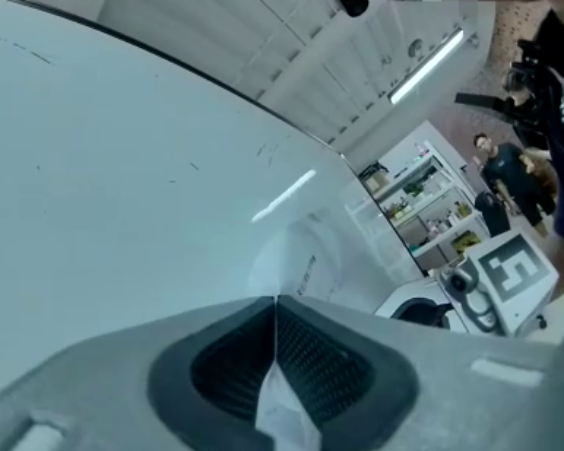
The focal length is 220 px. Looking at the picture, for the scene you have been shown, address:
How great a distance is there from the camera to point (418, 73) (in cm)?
193.7

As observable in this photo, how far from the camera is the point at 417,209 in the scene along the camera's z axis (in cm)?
240.0

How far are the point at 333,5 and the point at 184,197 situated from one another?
6.830ft

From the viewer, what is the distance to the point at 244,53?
55.28 inches

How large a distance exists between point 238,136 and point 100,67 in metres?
0.215

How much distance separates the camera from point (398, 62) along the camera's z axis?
2.055 meters

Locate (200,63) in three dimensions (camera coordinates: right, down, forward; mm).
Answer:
(-614, -1211, 1335)

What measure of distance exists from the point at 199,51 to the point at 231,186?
5.400 ft

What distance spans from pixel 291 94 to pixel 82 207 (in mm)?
2262

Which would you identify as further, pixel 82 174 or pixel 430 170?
pixel 430 170

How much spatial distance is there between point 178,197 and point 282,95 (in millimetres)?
2013

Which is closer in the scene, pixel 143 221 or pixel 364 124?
pixel 143 221

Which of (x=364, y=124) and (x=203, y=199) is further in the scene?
(x=364, y=124)

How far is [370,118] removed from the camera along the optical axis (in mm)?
2784

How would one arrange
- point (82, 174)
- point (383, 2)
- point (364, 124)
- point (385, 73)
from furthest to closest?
point (364, 124) > point (385, 73) > point (383, 2) > point (82, 174)

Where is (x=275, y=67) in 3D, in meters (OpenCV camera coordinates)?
(-0.052, -1.381, 1.643)

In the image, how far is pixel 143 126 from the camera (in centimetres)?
18.9

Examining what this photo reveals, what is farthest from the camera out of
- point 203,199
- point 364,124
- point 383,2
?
point 364,124

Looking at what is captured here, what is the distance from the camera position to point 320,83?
6.503 ft

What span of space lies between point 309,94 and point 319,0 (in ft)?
3.096

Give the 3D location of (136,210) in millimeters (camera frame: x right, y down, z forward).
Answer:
(-112, -9, 152)

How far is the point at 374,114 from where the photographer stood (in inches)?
108.03

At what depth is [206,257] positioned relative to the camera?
0.178 meters
